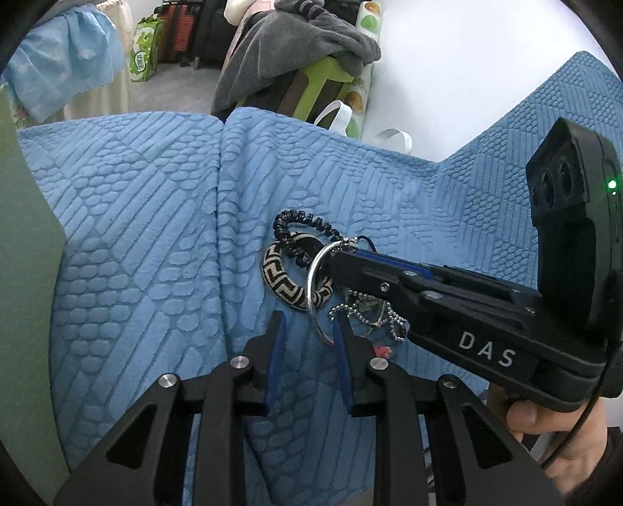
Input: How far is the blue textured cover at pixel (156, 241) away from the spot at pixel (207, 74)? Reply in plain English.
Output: Approximately 56 inches.
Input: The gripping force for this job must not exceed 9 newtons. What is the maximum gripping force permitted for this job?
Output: 9 newtons
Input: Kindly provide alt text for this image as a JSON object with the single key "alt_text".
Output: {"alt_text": "Black grippers above a blue quilted cover, with a metal ring, dark bands and a beaded chain between them."}
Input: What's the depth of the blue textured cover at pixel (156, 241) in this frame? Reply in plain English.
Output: It's roughly 5 inches from the lens.
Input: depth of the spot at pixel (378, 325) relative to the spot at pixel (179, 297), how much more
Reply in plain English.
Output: 2 inches more distance.
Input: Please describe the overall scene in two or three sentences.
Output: Black gripper devices are positioned over a blue quilted cover, where a small group of bands, beaded chain and a metal ring is gathered. A person's hand is visible at the right, holding one of the devices. In the background, a grey cloth, bags and other household items are piled beside a white surface.
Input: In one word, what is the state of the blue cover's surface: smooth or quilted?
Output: Quilted
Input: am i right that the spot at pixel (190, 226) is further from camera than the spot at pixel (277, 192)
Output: No
